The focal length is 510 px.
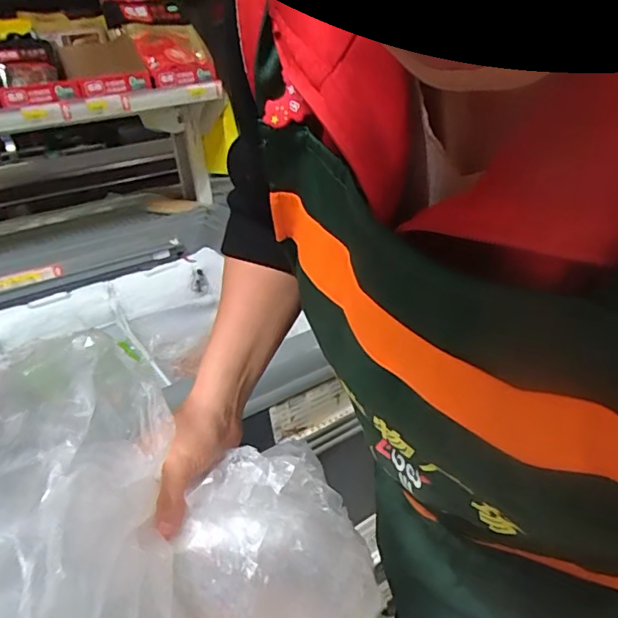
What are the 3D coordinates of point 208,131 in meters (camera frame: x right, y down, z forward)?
(-0.274, -0.483, 1.379)

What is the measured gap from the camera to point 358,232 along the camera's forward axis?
0.797 ft

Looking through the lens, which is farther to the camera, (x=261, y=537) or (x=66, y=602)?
(x=261, y=537)

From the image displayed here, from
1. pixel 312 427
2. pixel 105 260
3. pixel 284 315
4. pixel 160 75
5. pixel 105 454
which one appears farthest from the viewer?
pixel 105 260

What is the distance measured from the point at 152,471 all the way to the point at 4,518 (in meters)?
0.093

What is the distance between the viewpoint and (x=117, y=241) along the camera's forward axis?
137.6 cm

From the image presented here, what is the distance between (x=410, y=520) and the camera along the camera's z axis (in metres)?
0.588

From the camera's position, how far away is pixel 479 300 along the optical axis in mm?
192

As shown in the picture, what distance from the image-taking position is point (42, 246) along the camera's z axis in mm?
1327

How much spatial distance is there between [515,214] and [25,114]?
111.5 cm

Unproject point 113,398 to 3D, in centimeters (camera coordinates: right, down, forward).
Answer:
(-14.3, 6.6, 37.0)

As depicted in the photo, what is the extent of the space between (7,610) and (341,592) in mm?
226

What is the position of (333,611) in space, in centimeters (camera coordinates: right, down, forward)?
(1.8, 22.6, 37.9)

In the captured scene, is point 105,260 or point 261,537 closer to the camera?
point 261,537

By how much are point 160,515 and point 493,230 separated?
0.323m

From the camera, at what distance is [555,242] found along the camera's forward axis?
157mm

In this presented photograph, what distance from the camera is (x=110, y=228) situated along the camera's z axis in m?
1.419

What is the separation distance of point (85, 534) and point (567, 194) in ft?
0.974

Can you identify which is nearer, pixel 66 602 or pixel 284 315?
pixel 66 602

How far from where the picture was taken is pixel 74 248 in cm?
133.5

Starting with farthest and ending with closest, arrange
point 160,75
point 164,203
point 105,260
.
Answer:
point 164,203 → point 105,260 → point 160,75

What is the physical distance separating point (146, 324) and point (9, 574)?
1.139m

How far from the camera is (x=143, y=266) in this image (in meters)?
1.364
